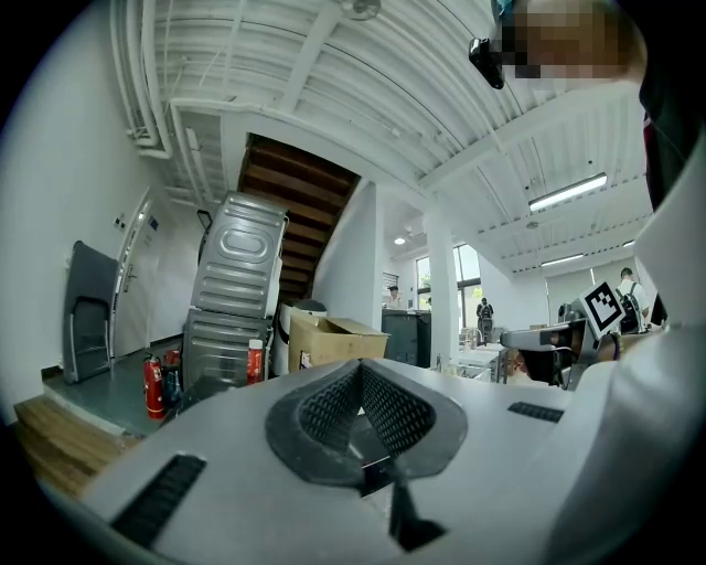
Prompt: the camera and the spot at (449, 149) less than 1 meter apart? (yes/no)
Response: no

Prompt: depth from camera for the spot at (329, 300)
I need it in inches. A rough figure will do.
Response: 87 inches

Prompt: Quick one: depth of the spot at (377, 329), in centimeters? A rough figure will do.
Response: 136 centimeters

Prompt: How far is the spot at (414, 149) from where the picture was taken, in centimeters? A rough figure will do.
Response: 149 centimeters

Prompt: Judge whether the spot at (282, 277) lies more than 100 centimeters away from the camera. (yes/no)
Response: yes

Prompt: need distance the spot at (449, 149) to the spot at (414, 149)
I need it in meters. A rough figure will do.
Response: 0.40 meters

